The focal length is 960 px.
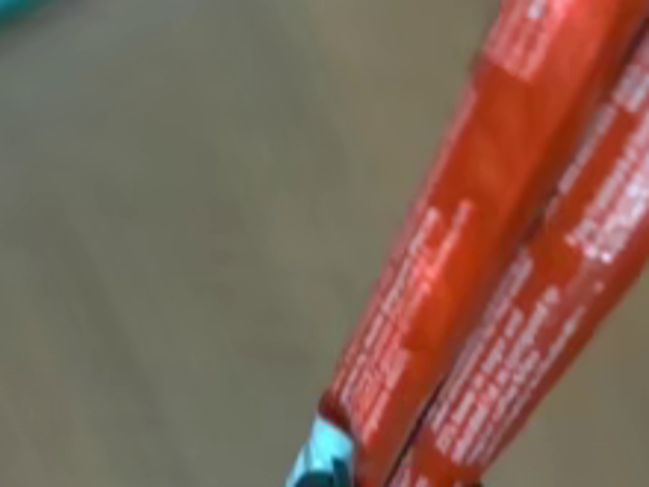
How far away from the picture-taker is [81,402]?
9.15 inches

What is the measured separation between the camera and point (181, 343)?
0.236 meters

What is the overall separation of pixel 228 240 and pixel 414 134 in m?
0.054

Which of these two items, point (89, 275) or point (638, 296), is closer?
point (89, 275)

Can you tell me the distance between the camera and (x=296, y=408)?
243mm

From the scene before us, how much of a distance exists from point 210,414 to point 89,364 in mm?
31

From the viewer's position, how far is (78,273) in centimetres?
23.0

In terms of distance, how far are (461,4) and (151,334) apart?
114 millimetres

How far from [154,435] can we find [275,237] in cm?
5.5

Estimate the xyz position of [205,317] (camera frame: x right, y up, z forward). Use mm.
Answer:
(-28, -17, 237)

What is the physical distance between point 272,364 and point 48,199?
0.218ft

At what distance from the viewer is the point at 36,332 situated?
22.9 cm

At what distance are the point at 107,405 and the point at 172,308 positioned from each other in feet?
0.089

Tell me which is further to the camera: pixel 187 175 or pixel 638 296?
pixel 638 296

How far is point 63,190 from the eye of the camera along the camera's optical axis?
0.228m

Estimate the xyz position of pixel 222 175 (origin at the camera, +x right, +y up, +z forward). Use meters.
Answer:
(-0.024, 0.017, 0.235)

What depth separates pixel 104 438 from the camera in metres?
0.234

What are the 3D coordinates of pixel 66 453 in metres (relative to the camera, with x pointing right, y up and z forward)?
(-0.060, -0.048, 0.233)

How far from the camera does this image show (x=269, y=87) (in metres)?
0.235

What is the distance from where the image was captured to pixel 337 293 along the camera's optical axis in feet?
0.796
